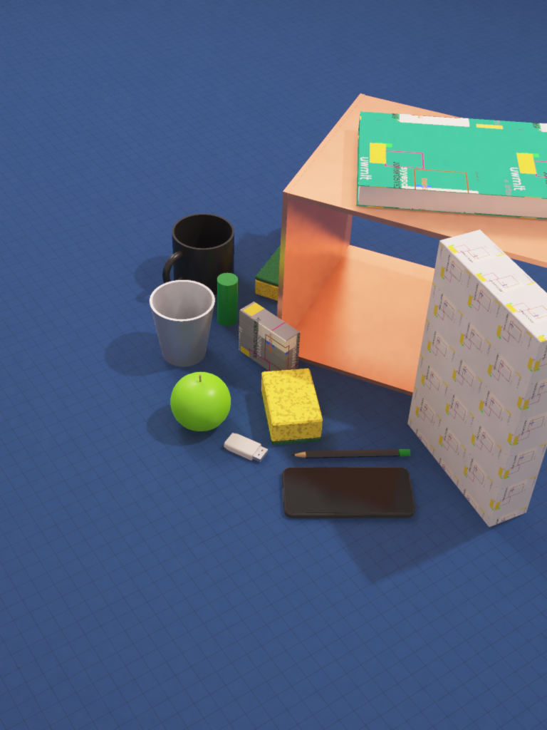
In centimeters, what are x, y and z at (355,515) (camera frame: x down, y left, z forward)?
(17.0, -9.3, 116.8)

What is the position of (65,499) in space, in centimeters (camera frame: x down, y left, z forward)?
(15.3, 23.7, 117.8)

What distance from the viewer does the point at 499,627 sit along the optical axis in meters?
1.072

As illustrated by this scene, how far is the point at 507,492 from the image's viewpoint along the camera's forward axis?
1.137 m

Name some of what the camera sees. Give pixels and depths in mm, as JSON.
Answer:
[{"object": "cylinder", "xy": [227, 299], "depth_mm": 1380}, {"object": "plug", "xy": [245, 447], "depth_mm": 1233}]

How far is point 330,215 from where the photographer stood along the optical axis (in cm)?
140.3

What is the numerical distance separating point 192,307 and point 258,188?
38.0 centimetres

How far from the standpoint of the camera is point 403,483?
3.944ft

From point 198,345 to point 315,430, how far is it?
0.199 metres

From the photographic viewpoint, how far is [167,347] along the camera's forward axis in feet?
4.354

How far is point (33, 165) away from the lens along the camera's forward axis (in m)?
1.693

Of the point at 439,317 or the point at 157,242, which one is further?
the point at 157,242

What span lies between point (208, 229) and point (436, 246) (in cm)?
35.2

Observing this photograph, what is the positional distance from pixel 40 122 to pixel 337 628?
3.636 ft

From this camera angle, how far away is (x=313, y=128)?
1.811 meters

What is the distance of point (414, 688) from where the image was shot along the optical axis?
101.7cm

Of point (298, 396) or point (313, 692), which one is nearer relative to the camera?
point (313, 692)

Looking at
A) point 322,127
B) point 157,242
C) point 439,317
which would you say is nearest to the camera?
point 439,317
